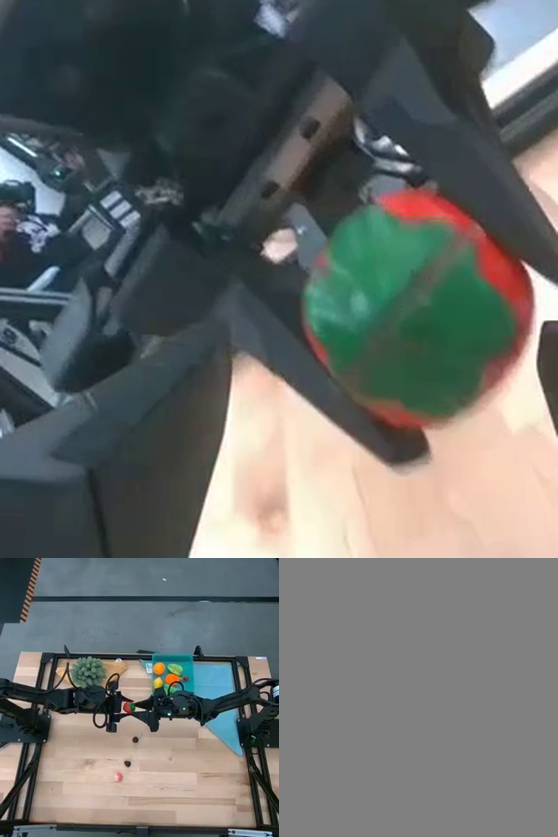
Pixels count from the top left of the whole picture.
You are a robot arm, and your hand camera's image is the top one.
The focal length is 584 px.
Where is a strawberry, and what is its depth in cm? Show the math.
Location: (418, 303)
Edge pixels: (332, 234), (494, 382)
Span in pixels = sqrt((494 - 332)^2 + (382 - 234)^2) = 219 px
True span: about 4.0 cm
Depth = focal length * true span / span in pixels = 584 * 4.0 / 219 = 10.7 cm
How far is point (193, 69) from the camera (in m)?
0.142
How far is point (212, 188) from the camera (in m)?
0.156
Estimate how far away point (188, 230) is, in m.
0.151
